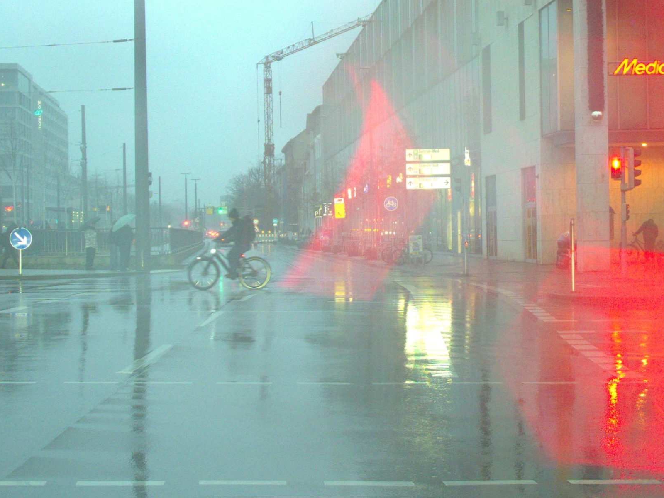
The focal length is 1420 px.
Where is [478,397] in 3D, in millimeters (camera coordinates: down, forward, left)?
(5860, 56547, -5824)

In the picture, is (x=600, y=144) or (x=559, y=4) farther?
(x=559, y=4)

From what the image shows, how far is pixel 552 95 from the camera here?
168 feet

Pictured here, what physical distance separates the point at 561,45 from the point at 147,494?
4357cm

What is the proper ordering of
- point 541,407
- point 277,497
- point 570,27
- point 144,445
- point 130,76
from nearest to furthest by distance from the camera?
point 277,497
point 144,445
point 130,76
point 570,27
point 541,407

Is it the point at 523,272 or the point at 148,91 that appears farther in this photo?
the point at 523,272

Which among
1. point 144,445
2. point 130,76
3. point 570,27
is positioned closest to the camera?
point 144,445

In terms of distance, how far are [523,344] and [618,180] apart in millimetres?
12748

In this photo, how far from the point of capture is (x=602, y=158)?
45.2m

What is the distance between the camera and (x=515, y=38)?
57556mm

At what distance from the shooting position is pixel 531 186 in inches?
2147

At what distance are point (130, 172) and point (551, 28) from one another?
1860 centimetres

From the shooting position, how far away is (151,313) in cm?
4528

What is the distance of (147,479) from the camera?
27.0ft

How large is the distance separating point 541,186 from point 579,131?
800 centimetres

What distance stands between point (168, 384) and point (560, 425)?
44.6 metres

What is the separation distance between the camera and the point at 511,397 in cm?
5636

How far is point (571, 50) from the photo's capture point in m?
48.4

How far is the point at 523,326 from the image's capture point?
5645 cm

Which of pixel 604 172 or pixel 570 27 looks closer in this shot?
pixel 604 172

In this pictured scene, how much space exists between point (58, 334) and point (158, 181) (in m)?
7.97

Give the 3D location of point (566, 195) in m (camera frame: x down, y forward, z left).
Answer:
(-1.90, 51.01, -8.39)

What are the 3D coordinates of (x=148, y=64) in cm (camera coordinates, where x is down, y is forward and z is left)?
(-589, 4546, 589)
